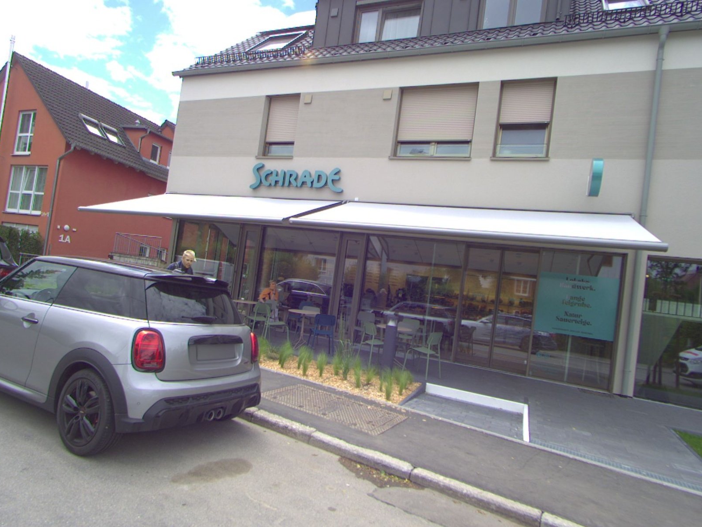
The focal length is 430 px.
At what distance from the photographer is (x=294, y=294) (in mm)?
11879

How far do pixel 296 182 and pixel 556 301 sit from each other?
676 cm

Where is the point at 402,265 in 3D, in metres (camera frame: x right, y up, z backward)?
(2.06, -0.10, -17.55)

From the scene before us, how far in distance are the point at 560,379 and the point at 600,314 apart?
154 cm

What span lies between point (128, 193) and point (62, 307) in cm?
2125

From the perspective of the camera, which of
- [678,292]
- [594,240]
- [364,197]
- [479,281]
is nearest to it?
[594,240]

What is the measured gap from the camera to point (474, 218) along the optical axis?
345 inches

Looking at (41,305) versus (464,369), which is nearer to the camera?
(41,305)

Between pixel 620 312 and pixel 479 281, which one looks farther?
pixel 479 281

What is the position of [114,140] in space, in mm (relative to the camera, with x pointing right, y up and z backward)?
(-12575, 6295, -22779)

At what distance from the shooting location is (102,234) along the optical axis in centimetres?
2115

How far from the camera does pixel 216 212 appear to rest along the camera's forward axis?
9.14m

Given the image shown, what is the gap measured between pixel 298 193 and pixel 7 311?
818cm

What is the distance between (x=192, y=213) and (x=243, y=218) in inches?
54.9

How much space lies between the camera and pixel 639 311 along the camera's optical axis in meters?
8.43

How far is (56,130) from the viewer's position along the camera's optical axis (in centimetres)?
1953

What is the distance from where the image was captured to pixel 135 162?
22.4m

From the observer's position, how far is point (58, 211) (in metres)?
19.1

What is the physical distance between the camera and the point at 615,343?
28.2 feet

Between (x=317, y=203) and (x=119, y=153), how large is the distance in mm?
16021

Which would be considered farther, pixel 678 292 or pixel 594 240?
pixel 678 292

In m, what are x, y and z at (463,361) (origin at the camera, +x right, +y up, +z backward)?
(2.56, -2.16, -9.93)

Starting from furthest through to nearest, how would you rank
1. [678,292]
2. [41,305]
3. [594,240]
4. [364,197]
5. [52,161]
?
1. [52,161]
2. [678,292]
3. [364,197]
4. [594,240]
5. [41,305]
